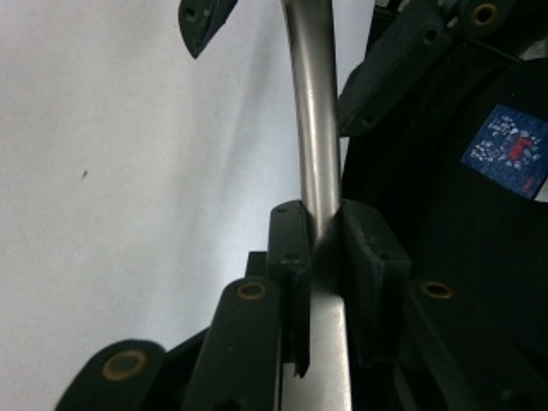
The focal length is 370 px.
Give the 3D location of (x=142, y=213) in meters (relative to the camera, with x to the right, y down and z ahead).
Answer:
(-0.053, 0.003, 0.155)

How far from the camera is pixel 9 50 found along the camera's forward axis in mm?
151

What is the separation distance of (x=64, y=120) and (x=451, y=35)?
14.4 centimetres

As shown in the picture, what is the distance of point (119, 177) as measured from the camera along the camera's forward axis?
0.506ft

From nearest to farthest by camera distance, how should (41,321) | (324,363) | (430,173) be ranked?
1. (324,363)
2. (41,321)
3. (430,173)

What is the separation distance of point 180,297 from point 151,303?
1.2 cm

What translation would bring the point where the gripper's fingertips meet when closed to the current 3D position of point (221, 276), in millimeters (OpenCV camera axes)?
(-37, 22, 46)

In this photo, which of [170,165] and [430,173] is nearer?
[170,165]

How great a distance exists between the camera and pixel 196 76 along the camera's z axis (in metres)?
0.165

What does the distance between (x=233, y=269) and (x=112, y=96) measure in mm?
88

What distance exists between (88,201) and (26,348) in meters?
0.059

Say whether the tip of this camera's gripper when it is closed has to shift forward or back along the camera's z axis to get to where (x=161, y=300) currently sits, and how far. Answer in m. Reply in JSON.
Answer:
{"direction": "forward", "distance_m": 0.040}

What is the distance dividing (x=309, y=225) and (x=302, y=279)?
0.022 metres

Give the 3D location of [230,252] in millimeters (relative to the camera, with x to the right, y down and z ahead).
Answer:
(-18, 20, 160)

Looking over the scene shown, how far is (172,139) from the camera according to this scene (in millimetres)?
160

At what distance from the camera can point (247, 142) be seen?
0.167 meters

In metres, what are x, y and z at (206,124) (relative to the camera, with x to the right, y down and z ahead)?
(-0.029, -0.036, 0.164)

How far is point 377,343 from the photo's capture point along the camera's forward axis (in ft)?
0.236

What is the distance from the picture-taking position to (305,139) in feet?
0.299

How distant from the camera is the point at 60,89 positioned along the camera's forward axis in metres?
0.153

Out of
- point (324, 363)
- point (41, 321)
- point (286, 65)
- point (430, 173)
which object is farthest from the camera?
point (430, 173)

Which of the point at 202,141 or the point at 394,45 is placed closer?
the point at 394,45

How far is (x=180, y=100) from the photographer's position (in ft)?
0.534

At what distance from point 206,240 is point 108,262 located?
3.9 cm

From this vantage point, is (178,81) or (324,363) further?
(178,81)

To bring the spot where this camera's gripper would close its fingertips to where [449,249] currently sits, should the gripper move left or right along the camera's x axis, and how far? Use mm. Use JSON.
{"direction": "right", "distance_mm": 81}

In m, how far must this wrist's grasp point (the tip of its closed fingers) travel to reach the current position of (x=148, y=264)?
0.079
